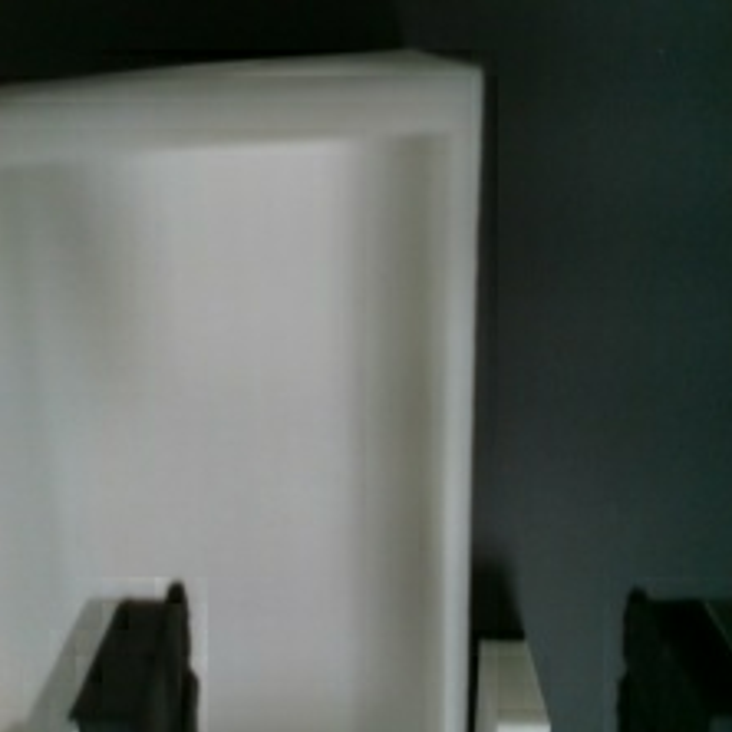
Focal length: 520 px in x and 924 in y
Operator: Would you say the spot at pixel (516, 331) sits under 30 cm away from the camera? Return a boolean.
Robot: true
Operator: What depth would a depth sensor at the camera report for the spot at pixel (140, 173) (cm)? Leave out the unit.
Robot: 18.9
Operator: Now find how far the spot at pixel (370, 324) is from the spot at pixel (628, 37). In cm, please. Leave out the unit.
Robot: 10.8
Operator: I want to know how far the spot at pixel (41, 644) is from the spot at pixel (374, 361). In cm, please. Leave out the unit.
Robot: 15.9
